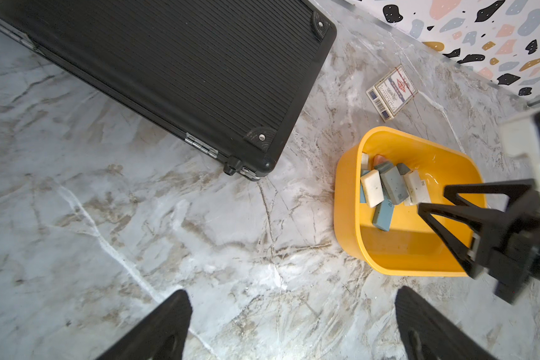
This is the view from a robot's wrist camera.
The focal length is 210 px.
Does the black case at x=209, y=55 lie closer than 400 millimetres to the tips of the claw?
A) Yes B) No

A) Yes

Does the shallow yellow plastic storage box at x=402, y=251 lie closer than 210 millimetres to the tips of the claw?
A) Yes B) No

B) No

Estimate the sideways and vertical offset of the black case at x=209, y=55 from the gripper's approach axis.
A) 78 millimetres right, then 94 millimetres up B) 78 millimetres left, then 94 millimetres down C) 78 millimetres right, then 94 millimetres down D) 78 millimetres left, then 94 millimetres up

D) 78 millimetres left, then 94 millimetres up

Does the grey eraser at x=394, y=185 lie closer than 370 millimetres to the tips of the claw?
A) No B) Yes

B) Yes

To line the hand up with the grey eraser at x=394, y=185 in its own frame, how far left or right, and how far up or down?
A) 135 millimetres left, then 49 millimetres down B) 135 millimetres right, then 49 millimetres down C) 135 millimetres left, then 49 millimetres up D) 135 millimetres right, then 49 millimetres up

B) 135 millimetres right, then 49 millimetres down

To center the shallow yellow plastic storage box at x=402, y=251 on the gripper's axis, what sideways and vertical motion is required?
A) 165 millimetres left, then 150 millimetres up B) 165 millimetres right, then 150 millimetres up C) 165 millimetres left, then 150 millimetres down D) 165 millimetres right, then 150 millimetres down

D) 165 millimetres right, then 150 millimetres down

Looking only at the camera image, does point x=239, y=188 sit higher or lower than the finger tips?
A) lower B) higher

B) higher

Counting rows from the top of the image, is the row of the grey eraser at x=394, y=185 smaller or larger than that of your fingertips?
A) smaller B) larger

A) smaller

